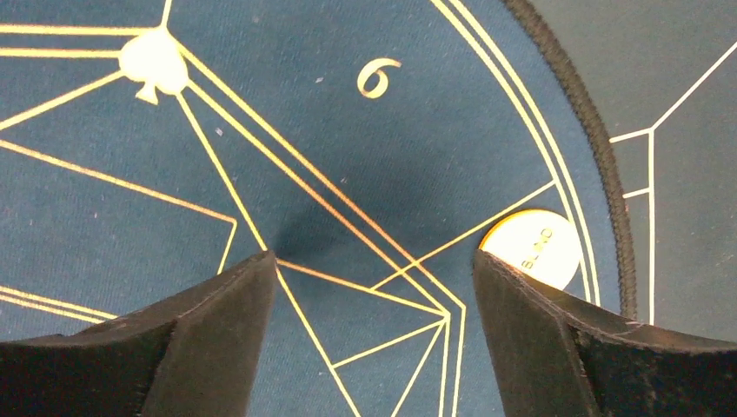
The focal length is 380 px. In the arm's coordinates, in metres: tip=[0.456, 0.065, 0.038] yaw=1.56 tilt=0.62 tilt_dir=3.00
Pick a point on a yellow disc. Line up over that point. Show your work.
Yellow disc: pixel (533, 241)
Going straight down, the gripper lands at: (367, 267)
Error right in the picture ~ 0.073 m
Error up in the picture ~ 0.010 m
Picture right, in the arm's axes = (cos(yaw), sin(yaw)) = (cos(1.56), sin(1.56)) = (0.011, 1.000)
Picture up, in the arm's axes = (-sin(yaw), cos(yaw)) = (-1.000, 0.011)
Move = error right * picture right + error up * picture up = 0.073 * (0.011, 1.000) + 0.010 * (-1.000, 0.011) = (-0.009, 0.073) m
New position = tip + move = (0.456, 0.065) + (-0.009, 0.073) = (0.447, 0.138) m
Length of the move = sqrt((-0.009)**2 + 0.073**2) = 0.074 m
Lined up before moving (within 0.02 m)? 0.074 >= 0.02, so no
